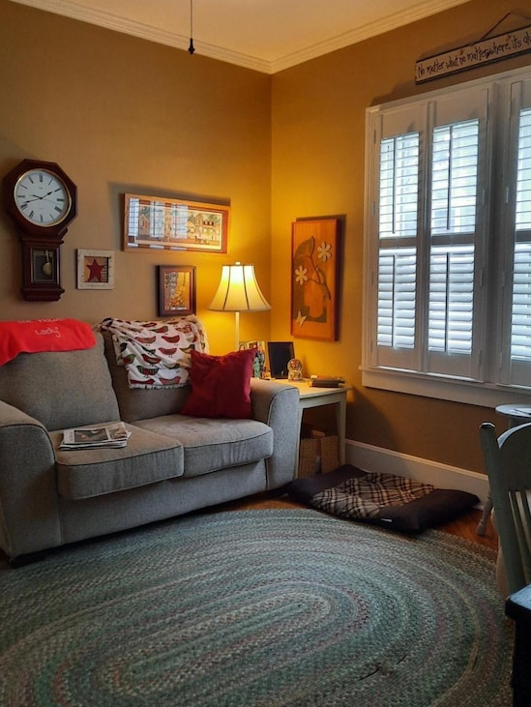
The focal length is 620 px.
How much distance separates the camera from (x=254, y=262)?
4.46 m

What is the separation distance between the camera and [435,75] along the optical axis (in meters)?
3.38

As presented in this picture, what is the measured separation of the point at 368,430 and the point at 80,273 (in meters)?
2.01

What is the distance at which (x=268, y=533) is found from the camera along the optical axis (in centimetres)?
300

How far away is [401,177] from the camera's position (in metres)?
3.54

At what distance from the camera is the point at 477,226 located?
3195mm

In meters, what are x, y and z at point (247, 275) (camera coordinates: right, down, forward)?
(-0.12, -0.51, 4.02)

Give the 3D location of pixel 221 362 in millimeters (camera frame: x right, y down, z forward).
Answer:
(-255, 49, 3565)

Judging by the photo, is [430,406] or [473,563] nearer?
[473,563]

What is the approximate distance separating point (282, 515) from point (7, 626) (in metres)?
1.44

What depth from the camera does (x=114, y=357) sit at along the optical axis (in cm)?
351

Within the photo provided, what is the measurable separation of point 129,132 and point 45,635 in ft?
9.22

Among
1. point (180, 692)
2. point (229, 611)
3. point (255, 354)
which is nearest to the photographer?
point (180, 692)

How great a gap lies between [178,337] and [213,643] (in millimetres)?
1978

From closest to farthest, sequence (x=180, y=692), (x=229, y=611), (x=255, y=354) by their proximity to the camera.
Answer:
(x=180, y=692), (x=229, y=611), (x=255, y=354)

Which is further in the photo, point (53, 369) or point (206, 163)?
point (206, 163)

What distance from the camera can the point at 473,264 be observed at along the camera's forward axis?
127 inches

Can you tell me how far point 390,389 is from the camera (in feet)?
12.3

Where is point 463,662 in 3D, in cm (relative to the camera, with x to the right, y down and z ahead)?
(63, 98, 199)

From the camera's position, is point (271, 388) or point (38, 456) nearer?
point (38, 456)

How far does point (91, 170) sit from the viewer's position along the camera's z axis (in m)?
3.61

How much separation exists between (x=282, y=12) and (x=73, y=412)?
252 centimetres

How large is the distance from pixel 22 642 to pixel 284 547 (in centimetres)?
116
